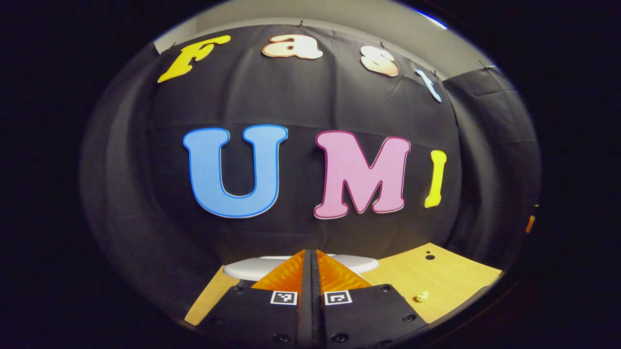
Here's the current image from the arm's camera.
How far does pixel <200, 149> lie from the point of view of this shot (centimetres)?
37.4 cm
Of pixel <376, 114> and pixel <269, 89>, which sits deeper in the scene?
pixel <376, 114>
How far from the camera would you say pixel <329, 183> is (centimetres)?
47.2 cm
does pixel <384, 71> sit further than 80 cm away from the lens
no
